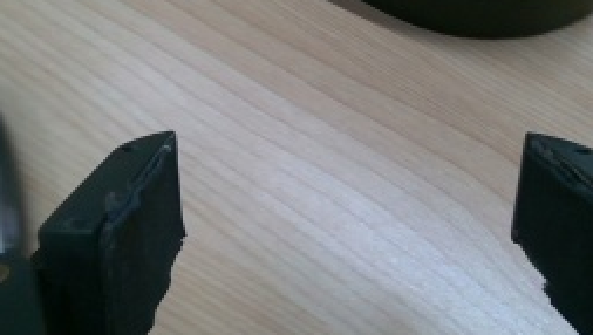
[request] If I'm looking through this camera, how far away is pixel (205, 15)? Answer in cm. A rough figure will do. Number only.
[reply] 21
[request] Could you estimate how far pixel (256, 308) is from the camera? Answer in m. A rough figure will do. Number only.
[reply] 0.17
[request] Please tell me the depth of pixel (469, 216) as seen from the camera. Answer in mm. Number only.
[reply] 176
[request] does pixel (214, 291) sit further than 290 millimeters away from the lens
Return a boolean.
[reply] false
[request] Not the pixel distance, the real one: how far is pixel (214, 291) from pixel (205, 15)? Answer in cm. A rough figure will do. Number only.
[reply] 11
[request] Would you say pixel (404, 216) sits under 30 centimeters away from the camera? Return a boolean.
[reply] true
